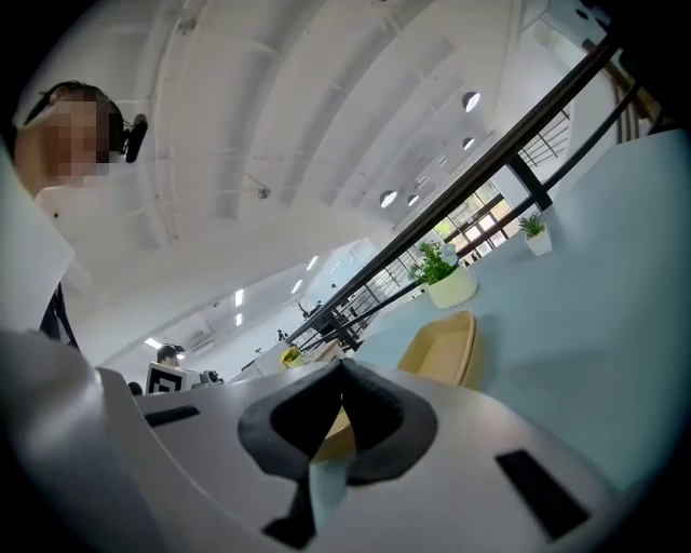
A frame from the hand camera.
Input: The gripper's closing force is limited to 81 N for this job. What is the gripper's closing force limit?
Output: 81 N
Input: Which sits in front relative to the camera, the potted plant at (451, 285) or the spot at pixel (269, 151)?
Output: potted plant at (451, 285)
Input: What is the depth value of the spot at pixel (477, 214), in feet? Roughly is fine. Just the number.
Output: 15
Input: quick q: the spot at pixel (429, 165) farther from cam than the spot at pixel (422, 193)?
Output: nope
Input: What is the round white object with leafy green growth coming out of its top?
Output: It is a potted plant in a white pot.
Input: Can you estimate how far the potted plant at (451, 285) is from the spot at pixel (429, 165), in feet? Roughly is fine. Just the number.
Output: 21
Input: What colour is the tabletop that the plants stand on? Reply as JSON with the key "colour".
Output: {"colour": "light blue"}
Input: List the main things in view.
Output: Gripper, tan tray, potted plants, blue tabletop, black railing, people
